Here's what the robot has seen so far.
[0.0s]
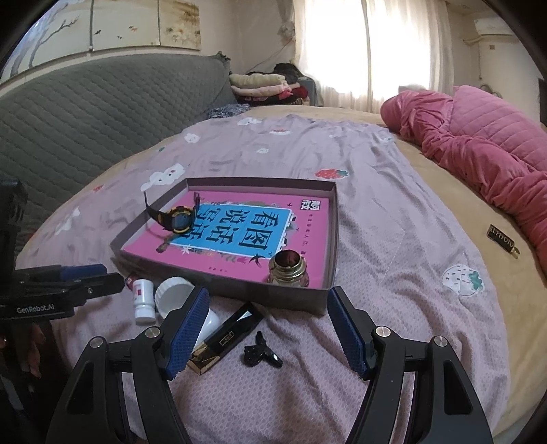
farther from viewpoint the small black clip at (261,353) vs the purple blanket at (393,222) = The purple blanket.
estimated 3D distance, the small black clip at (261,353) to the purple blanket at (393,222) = 274 millimetres.
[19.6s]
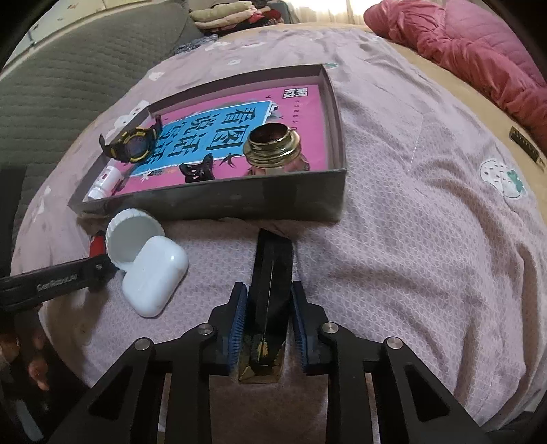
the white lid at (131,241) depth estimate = 136 millimetres.
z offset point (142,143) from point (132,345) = 136 millimetres.
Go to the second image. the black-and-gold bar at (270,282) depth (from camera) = 111 millimetres.
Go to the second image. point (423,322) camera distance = 83 millimetres.
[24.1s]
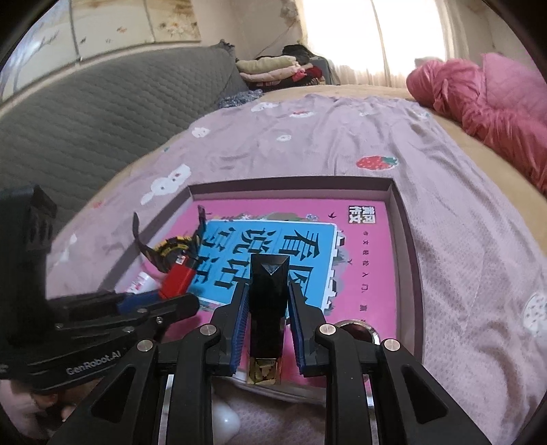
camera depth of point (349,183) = 238 millimetres.
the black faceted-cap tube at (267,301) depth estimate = 114 millimetres.
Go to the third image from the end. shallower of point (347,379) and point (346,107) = Point (347,379).
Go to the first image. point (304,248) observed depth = 259 millimetres.
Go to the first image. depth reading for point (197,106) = 1186 millimetres.
